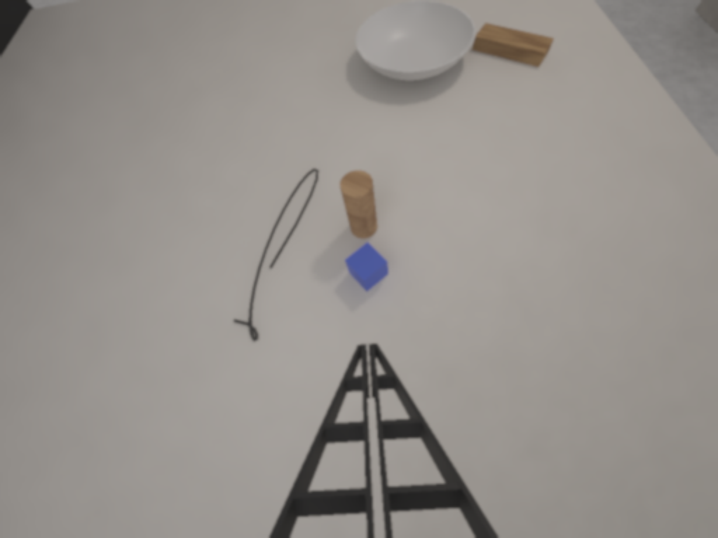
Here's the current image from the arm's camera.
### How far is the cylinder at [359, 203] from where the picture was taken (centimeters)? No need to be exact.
33cm

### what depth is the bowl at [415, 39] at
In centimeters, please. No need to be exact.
54cm

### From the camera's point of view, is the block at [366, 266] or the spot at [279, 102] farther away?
The spot at [279, 102]

